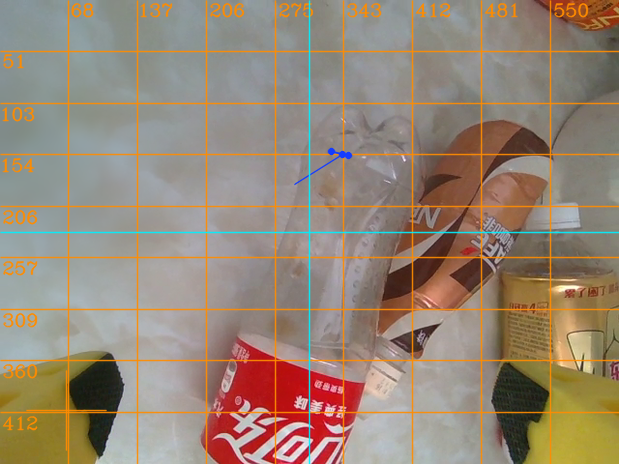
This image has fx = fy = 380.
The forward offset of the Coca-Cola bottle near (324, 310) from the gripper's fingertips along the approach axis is 5.6cm.
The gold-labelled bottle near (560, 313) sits 20.7cm from the gripper's fingertips.
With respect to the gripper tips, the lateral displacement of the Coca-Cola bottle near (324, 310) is 0.7cm to the right.
